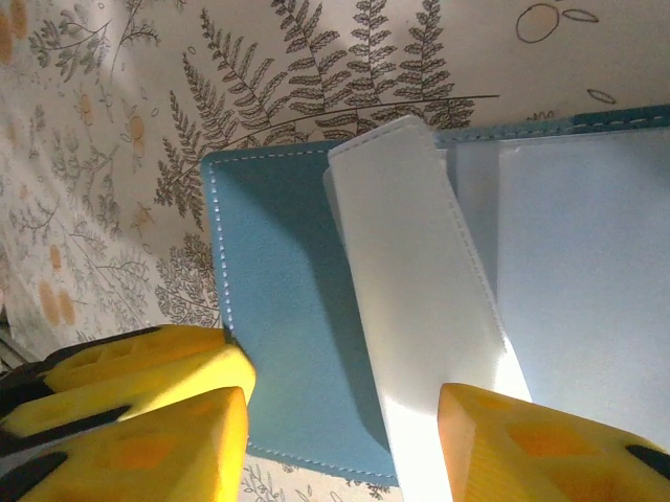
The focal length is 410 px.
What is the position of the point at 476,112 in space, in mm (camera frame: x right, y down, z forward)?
(34, -34, 99)

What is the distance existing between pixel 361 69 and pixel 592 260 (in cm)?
7.8

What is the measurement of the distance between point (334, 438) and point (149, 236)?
14.5 centimetres

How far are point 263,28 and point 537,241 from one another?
111mm

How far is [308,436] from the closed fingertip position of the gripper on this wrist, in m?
0.043

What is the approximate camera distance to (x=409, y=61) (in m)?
0.107

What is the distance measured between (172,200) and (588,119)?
0.551 feet

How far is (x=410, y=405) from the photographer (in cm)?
10.1

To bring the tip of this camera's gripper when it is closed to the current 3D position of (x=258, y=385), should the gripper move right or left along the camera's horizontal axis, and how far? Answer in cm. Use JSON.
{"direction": "left", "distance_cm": 2.7}

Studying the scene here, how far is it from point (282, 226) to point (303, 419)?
0.061 m

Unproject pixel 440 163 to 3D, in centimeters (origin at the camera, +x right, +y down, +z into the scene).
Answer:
(2.3, -1.9, 9.1)

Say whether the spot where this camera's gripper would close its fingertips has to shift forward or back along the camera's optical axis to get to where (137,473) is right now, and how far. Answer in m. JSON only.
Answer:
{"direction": "back", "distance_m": 0.034}

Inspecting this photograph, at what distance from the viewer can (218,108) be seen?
0.158 m

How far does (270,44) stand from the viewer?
136 mm

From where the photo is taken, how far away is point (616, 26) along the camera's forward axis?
80mm

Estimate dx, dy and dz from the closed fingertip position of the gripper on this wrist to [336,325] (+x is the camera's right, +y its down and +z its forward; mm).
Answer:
(-2, -15, 21)

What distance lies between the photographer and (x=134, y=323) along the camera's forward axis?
240 mm

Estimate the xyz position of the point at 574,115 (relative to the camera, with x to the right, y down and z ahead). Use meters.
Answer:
(0.049, -0.028, 0.085)

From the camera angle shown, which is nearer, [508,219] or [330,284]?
[508,219]

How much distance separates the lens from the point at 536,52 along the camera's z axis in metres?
0.089

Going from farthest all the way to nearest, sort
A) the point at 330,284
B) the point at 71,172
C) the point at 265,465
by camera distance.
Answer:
1. the point at 71,172
2. the point at 265,465
3. the point at 330,284

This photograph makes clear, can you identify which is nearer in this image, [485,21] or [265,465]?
[485,21]

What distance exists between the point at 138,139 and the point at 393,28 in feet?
0.475

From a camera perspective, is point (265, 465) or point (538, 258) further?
point (265, 465)

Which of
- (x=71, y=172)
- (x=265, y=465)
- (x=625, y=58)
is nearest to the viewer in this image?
(x=625, y=58)

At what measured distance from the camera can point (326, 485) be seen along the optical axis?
0.159 meters

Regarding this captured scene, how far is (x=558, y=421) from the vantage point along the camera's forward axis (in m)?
0.071
